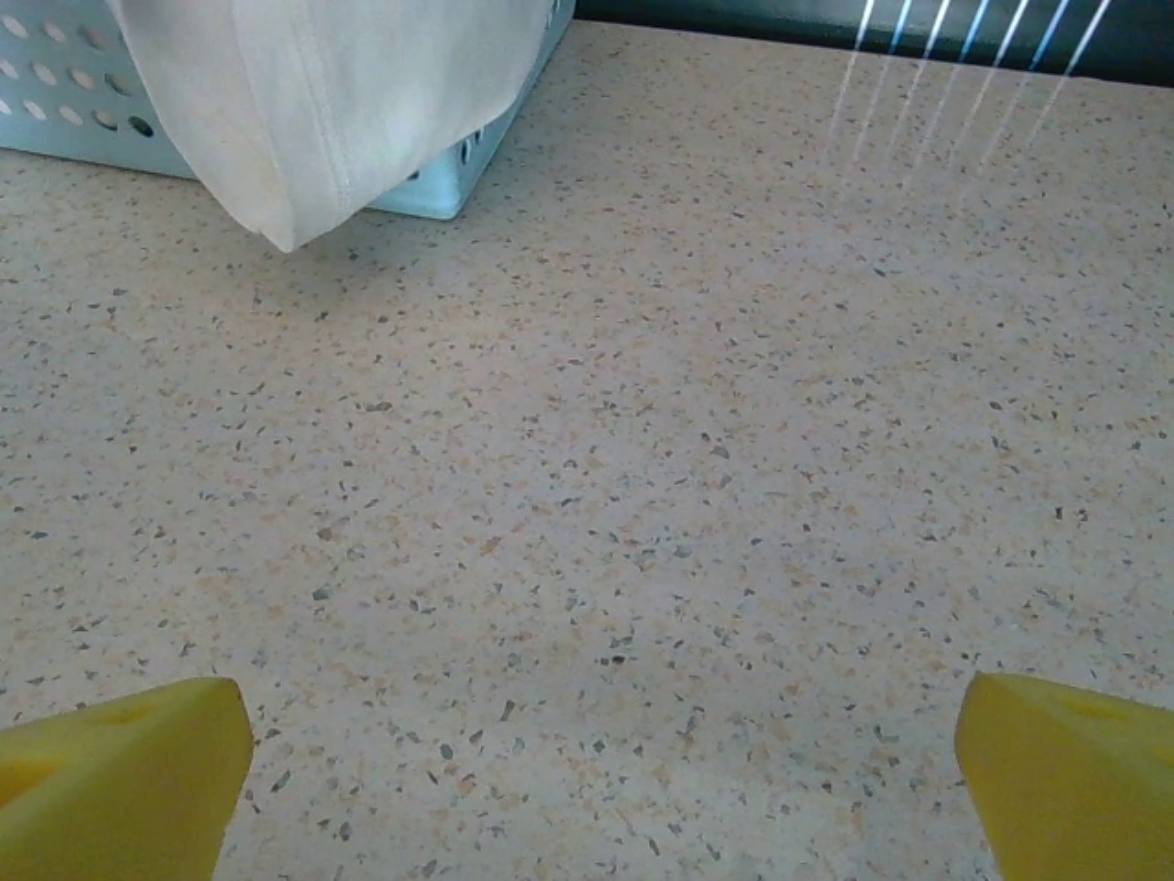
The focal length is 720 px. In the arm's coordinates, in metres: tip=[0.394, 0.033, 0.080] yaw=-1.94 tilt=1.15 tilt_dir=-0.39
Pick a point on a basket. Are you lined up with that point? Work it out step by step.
Basket: at (76, 101)
Going straight down, the gripper lands at: (583, 832)
Error right in the picture ≈ -0.188 m
Error up in the picture ≈ 0.229 m
Picture right, in the arm's axes = (cos(yaw), sin(yaw)) = (cos(-1.94), sin(-1.94)) = (-0.361, -0.933)
Picture up, in the arm's axes = (-sin(yaw), cos(yaw)) = (0.933, -0.361)
Move = error right · picture right + error up · picture up = -0.188 · (-0.361, -0.933) + 0.229 · (0.933, -0.361) = (0.282, 0.093) m
Goal = tip + move = (0.394, 0.033) + (0.282, 0.093) = (0.676, 0.126) m
Length of the move = √(0.282² + 0.093²) = 0.297 m
Lined up (within 0.02 m)? 0.297 ≥ 0.02, so no
